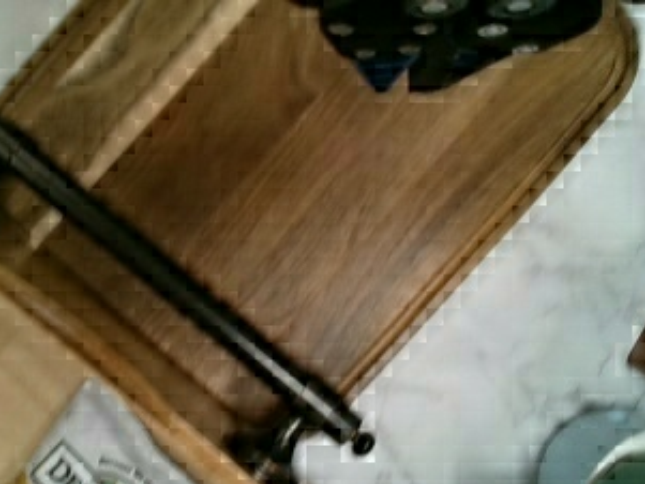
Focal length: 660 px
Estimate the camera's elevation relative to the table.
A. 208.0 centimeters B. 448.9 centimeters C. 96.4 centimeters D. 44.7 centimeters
D

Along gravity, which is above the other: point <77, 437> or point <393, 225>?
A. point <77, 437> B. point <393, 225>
A

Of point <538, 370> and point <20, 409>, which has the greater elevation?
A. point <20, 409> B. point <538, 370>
A

